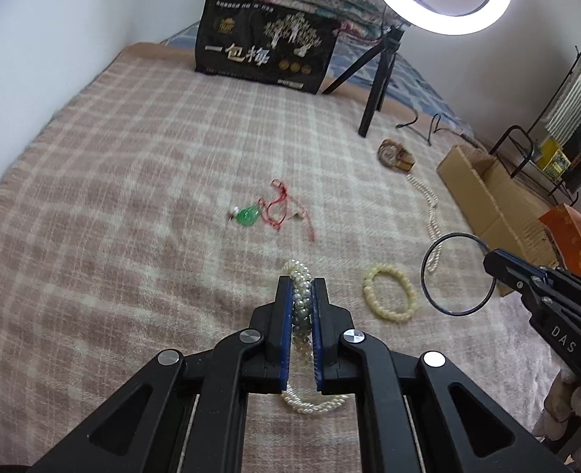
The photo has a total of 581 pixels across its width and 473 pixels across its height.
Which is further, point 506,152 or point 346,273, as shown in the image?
point 506,152

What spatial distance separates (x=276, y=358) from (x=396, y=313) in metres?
0.184

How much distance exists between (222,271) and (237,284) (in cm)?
1.6

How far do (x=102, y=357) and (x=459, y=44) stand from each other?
2092 mm

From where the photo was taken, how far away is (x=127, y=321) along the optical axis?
0.160 metres

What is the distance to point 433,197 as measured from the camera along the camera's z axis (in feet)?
1.155

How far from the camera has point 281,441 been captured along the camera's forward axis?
0.483ft

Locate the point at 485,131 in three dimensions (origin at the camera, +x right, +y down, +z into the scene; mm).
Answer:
(1671, -869, 1654)

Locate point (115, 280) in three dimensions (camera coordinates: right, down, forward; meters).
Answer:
(-0.139, 0.037, 0.172)

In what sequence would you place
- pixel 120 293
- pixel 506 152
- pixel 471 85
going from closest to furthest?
pixel 120 293 → pixel 471 85 → pixel 506 152

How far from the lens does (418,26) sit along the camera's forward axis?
277 millimetres

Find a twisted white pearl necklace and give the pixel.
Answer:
[301,303]

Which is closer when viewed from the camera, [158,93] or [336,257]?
[336,257]

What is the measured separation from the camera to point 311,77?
40.1 centimetres

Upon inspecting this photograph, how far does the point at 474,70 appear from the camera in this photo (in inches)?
48.75

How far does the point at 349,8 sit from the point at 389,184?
95.3cm

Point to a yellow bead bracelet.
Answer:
(390, 293)

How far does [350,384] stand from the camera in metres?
0.070

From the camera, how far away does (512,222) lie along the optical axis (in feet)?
1.242
